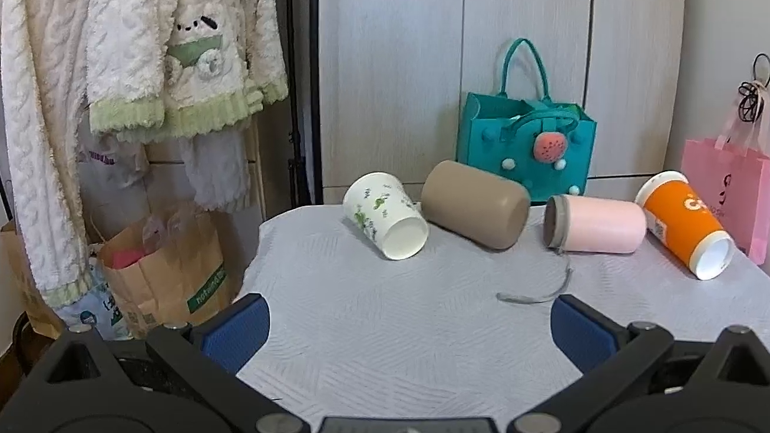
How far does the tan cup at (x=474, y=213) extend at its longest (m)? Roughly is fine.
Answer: That's around 0.12 metres.
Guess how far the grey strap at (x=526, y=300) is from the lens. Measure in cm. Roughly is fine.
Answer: 38 centimetres.
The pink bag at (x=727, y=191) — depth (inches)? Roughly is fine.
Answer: About 34 inches.
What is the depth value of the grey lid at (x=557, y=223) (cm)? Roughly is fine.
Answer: Looks like 44 centimetres.
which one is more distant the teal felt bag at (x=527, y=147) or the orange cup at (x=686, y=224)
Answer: The teal felt bag is deeper.
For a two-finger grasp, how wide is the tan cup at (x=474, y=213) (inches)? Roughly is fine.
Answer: Maybe 3 inches.
